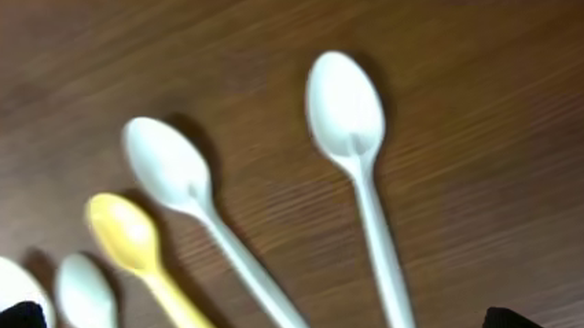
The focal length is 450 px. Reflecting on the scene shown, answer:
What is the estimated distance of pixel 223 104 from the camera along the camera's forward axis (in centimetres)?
26.0

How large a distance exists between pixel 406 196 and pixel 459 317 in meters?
0.068

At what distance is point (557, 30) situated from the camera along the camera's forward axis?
0.238 metres

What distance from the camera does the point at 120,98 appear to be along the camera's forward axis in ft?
0.880

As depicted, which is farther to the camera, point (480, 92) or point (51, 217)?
point (51, 217)

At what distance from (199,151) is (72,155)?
0.085 metres

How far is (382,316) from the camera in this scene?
244mm

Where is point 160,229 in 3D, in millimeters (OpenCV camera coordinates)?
(-79, 39, 262)

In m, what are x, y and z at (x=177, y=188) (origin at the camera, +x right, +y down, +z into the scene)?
(-0.067, 0.014, 0.256)

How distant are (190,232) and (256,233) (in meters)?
0.040

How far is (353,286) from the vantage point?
0.808ft

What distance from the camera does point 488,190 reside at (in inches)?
9.42

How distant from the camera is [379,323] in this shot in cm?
24.4

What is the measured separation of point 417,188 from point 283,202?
7.3cm

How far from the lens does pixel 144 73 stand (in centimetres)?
26.7

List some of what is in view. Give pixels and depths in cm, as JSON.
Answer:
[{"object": "spoons", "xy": [346, 124], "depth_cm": 24.5}]

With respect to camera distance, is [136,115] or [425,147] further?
[136,115]
